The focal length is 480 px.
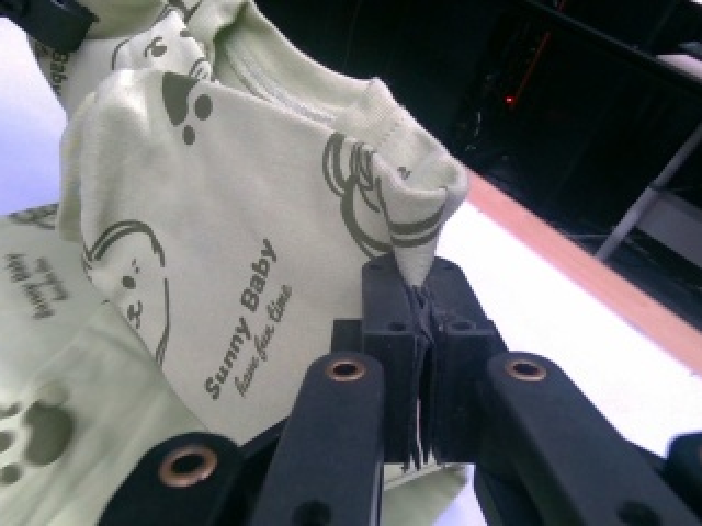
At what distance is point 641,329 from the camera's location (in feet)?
1.261

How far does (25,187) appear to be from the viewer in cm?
28.4

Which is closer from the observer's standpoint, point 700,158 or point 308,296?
point 308,296

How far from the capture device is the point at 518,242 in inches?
15.58

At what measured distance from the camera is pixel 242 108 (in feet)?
0.465

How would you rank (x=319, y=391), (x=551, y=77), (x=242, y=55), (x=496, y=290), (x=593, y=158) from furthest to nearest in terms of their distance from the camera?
(x=551, y=77)
(x=593, y=158)
(x=496, y=290)
(x=242, y=55)
(x=319, y=391)

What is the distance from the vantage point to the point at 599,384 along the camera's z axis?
29.0cm

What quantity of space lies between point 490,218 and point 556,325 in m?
0.123

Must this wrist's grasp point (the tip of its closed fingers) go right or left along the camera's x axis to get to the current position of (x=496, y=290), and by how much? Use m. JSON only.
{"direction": "right", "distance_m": 0.091}

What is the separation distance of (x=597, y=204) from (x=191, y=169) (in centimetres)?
186.4

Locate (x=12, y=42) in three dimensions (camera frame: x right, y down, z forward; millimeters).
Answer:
(-284, -185, 408)

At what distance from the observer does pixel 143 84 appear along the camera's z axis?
6.53 inches

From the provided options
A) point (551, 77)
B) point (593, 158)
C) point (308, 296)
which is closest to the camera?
point (308, 296)

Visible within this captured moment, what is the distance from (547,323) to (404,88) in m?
1.513

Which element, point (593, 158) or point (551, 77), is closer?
point (593, 158)

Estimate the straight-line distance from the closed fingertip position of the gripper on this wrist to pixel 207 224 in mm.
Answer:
81

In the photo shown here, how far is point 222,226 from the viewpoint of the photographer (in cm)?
15.6

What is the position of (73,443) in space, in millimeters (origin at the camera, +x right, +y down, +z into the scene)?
(-105, 69, 183)

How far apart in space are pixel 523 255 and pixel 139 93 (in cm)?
30.7

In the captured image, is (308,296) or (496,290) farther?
(496,290)

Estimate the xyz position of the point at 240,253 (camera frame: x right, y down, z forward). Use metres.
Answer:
(-0.035, -0.003, 0.152)

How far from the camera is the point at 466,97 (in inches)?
66.04

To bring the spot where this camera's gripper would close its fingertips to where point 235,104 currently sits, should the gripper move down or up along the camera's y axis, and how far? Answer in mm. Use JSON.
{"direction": "up", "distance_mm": 54}

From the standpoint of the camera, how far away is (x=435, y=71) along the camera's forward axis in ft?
5.414

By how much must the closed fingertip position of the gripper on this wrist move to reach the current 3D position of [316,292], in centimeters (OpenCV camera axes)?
(-2.2, 0.2, 2.0)

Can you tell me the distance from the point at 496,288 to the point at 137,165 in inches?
9.82

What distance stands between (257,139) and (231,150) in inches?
0.51
